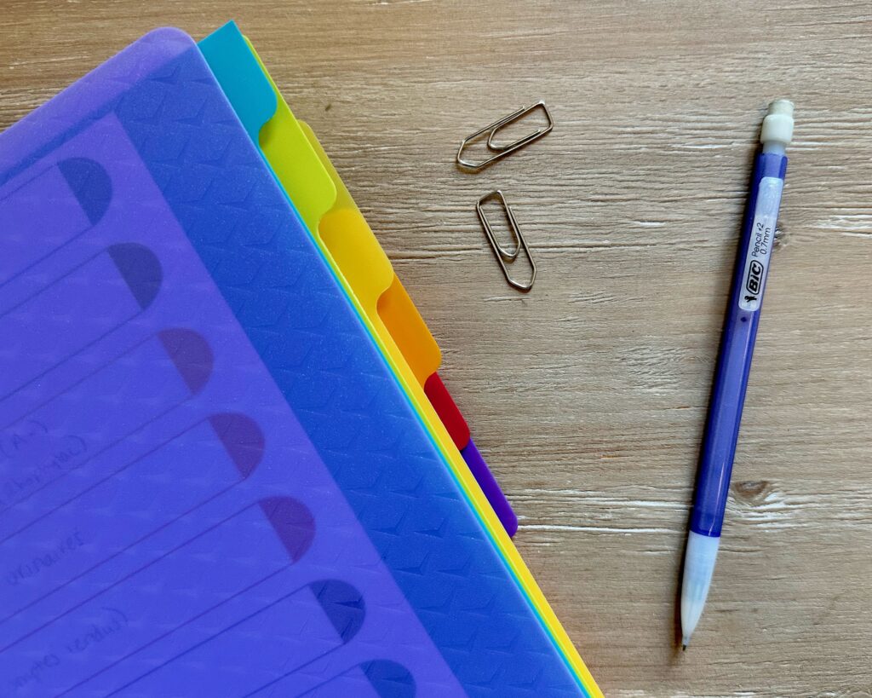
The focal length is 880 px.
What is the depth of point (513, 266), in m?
0.23
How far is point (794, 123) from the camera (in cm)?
23.4
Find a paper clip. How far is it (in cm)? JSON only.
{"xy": [501, 250], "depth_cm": 23.4}
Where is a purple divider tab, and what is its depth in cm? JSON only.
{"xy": [490, 487], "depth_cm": 22.8}
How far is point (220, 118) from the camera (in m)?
0.20
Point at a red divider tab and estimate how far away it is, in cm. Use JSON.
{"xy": [447, 411], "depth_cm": 22.7}
